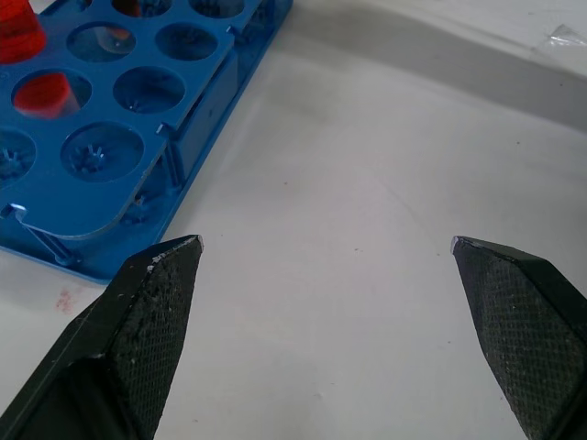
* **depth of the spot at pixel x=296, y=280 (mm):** 172
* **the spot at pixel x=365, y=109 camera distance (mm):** 234
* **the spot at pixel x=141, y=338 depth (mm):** 65
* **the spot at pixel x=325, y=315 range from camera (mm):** 165
